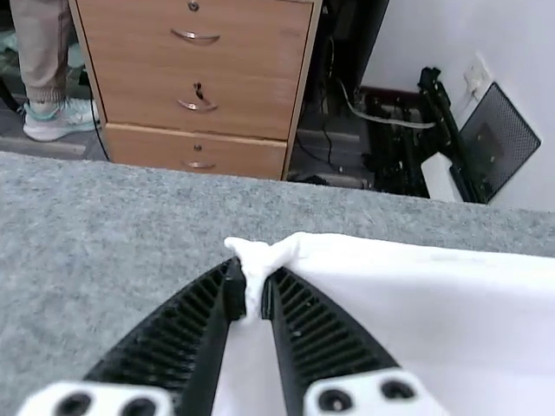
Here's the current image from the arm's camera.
Need depth of the point at 330,172 from the camera. Tell me briefly.
Answer:
About 117.8cm from the camera.
I need to know: is the point at 377,153 nearer the camera than the point at 213,177 is? Reply YES or NO.
Answer:
NO
distance from camera to the point at 327,119? Answer in a sentence.
Answer:
I'd estimate 133.5cm.
I want to know how far the point at 278,197 is from the camera. Tell me briefly.
Answer:
Maybe 26.0cm.
Is the distance from the camera to the point at 492,222 smaller than the distance from the camera to the point at 128,40? Reply YES or NO.
Answer:
YES
